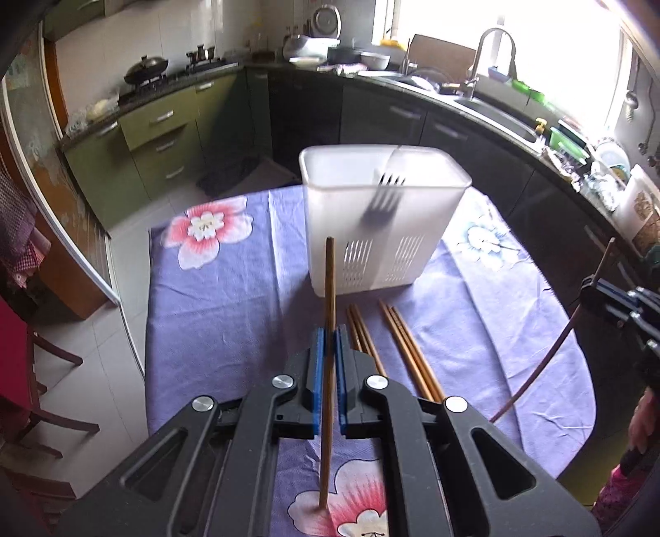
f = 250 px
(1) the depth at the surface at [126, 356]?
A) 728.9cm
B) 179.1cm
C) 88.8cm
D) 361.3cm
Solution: C) 88.8cm
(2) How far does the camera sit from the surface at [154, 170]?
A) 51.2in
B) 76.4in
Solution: A) 51.2in
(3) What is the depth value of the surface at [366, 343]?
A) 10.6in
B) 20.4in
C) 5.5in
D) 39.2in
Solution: A) 10.6in
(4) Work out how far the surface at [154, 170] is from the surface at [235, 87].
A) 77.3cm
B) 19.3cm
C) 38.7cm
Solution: A) 77.3cm
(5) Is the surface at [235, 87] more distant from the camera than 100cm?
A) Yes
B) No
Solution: A) Yes
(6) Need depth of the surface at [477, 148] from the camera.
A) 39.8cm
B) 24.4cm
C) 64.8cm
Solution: C) 64.8cm
